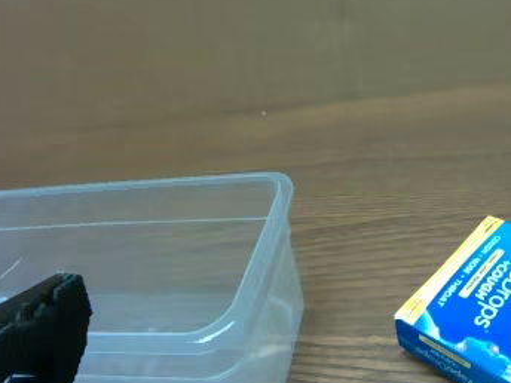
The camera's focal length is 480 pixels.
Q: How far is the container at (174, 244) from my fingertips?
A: 0.264 m.
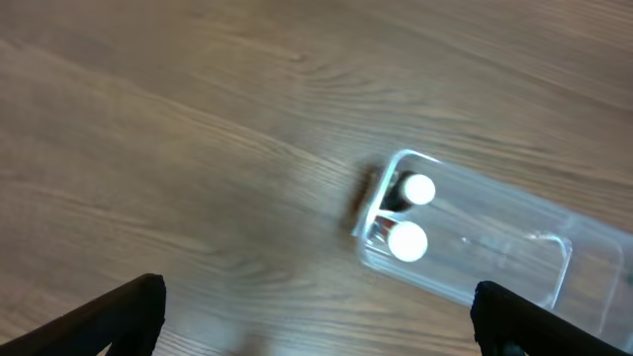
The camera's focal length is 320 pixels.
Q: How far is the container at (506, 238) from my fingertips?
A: 0.441 m.
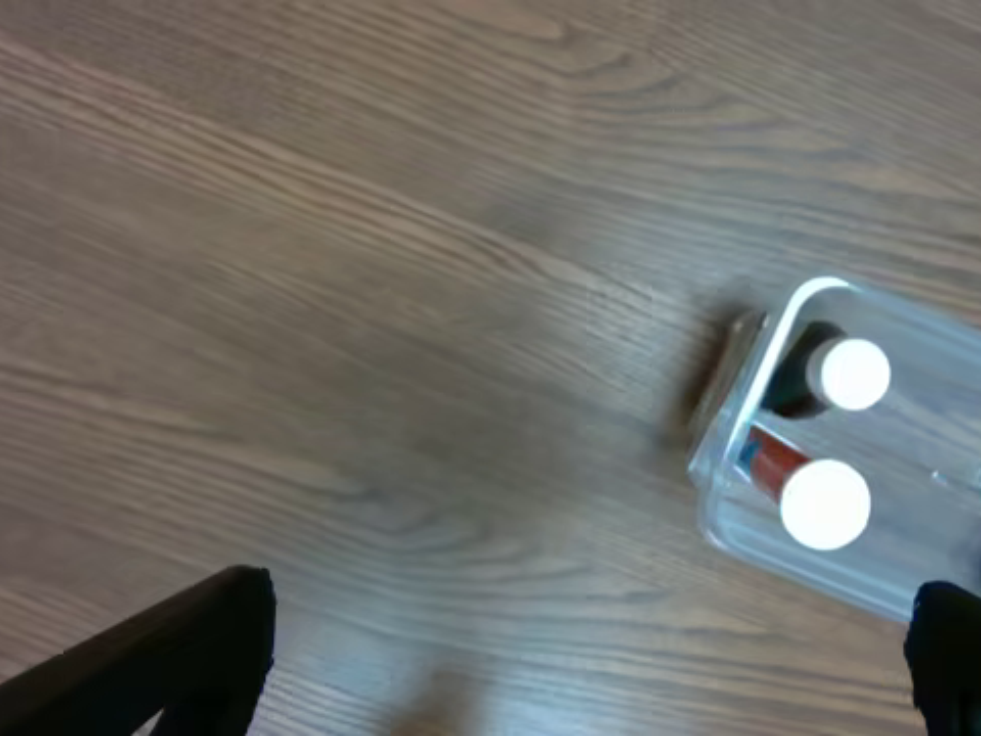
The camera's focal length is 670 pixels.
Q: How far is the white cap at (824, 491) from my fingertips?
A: 0.181 m.
